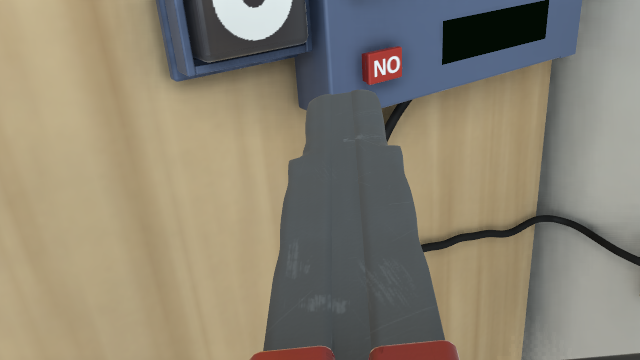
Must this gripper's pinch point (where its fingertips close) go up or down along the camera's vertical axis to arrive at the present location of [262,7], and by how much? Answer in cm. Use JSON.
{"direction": "up", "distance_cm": 5.7}

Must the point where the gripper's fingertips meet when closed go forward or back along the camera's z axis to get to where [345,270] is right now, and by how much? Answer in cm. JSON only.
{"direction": "back", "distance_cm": 7.2}

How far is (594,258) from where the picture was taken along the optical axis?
461mm

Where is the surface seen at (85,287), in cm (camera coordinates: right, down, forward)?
(-11.7, 5.3, 26.8)

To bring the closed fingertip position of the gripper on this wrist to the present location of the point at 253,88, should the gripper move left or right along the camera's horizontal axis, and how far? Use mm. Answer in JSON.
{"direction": "left", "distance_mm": 43}

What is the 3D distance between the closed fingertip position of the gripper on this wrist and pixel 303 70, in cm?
12.4

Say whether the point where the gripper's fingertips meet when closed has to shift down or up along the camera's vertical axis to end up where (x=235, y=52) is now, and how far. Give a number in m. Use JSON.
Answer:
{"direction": "up", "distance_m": 0.037}

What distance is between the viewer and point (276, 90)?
0.954 feet

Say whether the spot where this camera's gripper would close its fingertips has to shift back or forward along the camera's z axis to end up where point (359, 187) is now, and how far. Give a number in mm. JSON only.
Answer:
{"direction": "back", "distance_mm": 52}

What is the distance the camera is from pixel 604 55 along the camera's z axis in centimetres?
40.0

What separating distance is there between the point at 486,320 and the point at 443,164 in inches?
7.08

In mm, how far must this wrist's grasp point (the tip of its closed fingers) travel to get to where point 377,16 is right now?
120

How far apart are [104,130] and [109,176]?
0.02 m

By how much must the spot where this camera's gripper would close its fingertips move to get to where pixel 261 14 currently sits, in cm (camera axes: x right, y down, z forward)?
(-3.4, -5.4, 7.3)

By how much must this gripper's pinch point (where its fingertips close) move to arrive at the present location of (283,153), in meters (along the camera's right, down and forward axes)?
(-0.029, 0.004, 0.139)

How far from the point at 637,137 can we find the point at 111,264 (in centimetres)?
36.9

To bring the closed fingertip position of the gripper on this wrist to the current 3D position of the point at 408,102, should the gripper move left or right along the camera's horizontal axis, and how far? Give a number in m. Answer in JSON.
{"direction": "right", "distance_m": 0.045}

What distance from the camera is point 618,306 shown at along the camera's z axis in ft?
1.49

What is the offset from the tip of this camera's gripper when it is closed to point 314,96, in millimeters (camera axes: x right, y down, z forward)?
(-11, -24, 115)

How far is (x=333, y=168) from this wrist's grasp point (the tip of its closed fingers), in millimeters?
45
